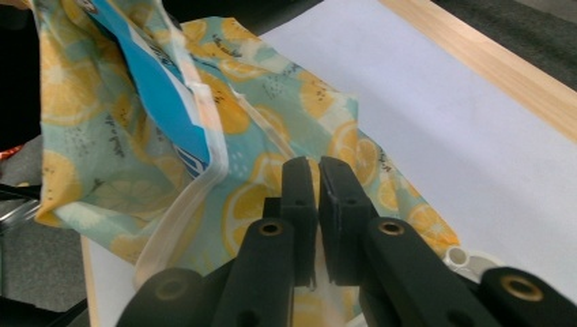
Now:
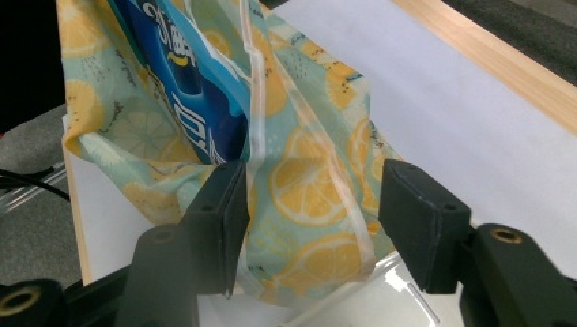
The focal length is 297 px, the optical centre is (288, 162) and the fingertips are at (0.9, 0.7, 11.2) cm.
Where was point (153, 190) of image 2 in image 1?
[140, 237]
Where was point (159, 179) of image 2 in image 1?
[145, 225]
